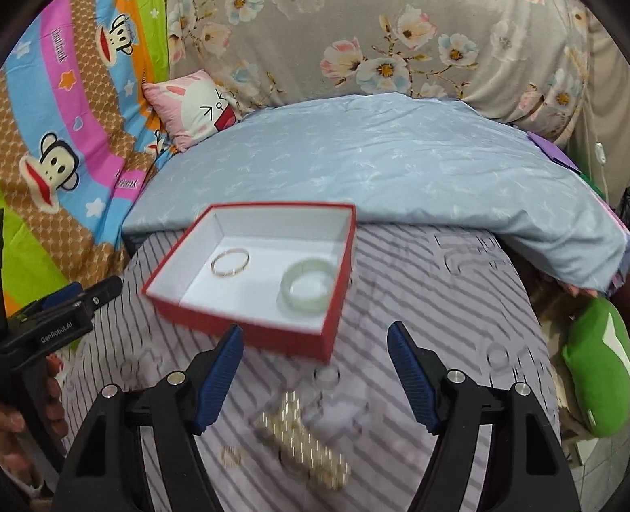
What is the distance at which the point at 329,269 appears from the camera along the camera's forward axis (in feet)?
0.992

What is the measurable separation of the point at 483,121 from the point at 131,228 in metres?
1.195

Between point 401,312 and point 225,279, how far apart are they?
23.6cm

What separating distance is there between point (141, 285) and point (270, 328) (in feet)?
0.975

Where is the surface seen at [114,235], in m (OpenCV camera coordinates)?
(-0.468, -0.053, 0.445)

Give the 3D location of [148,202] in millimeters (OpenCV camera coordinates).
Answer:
(-419, -138, 521)

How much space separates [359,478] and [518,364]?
18.9 cm

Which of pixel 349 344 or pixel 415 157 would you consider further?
pixel 415 157

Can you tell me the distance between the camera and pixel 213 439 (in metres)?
0.181

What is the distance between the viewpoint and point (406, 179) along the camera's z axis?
408mm

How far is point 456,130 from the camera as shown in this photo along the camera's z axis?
0.625 metres

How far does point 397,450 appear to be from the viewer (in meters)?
0.156

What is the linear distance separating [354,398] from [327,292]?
0.130 meters

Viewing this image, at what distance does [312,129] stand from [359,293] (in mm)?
598

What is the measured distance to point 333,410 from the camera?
0.634ft

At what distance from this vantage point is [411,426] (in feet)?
0.552

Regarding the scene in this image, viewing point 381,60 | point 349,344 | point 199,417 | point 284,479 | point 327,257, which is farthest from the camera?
point 381,60

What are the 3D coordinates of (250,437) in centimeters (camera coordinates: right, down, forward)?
(-6.0, 16.8, 18.2)

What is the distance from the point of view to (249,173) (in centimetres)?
50.9

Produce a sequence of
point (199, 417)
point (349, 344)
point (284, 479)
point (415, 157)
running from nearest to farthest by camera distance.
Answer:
point (199, 417), point (284, 479), point (349, 344), point (415, 157)

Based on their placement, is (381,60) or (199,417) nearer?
(199,417)

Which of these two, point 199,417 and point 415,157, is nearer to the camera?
point 199,417

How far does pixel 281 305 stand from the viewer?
0.290 m
